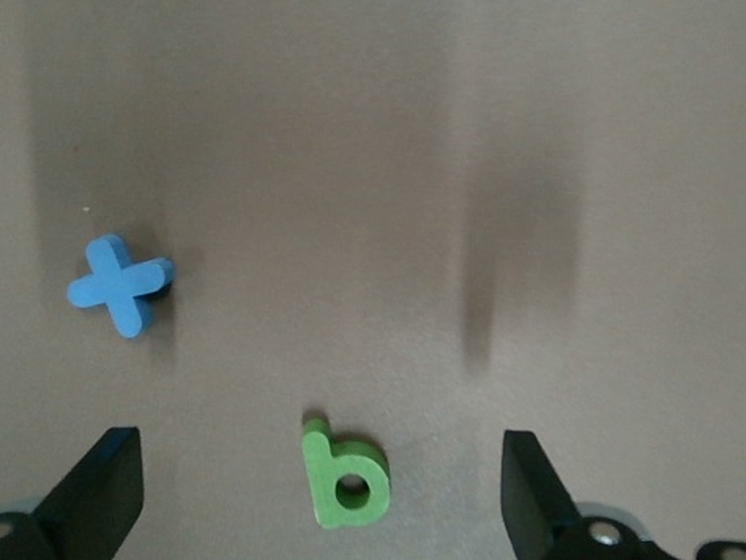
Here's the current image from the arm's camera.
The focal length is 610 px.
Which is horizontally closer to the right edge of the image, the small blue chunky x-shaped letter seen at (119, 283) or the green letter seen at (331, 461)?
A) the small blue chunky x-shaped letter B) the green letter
B
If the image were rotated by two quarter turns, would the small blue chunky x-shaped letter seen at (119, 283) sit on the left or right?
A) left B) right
B
